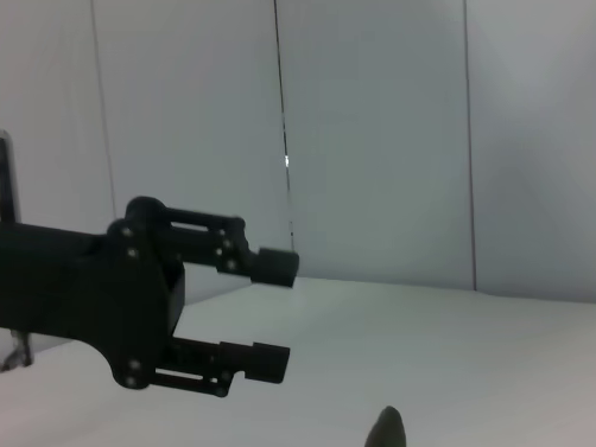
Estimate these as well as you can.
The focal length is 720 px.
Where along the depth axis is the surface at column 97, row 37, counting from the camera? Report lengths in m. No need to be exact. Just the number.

1.1

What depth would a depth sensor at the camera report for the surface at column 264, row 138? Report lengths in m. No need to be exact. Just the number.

1.3

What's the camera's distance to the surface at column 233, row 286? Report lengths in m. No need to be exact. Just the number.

1.3

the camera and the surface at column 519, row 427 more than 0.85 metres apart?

no

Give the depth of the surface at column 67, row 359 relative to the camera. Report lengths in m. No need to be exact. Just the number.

0.9

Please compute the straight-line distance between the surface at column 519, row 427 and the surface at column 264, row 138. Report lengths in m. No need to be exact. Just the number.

0.8

